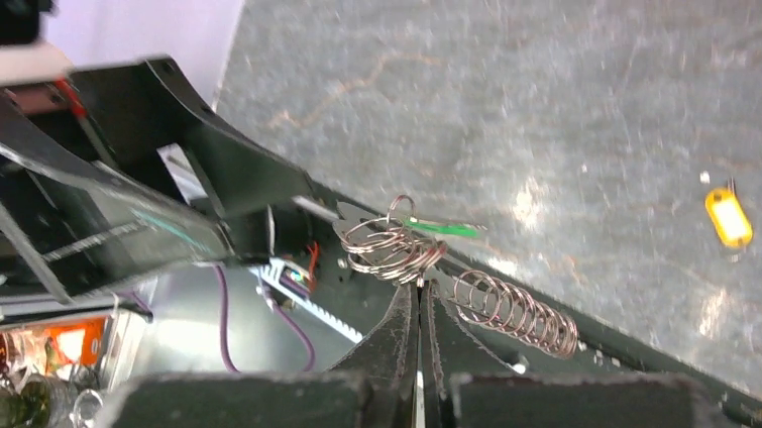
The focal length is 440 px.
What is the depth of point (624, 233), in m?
0.392
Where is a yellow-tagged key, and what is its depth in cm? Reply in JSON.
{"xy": [726, 212], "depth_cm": 35.2}
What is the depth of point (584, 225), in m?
0.407
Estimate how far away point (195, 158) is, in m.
0.264
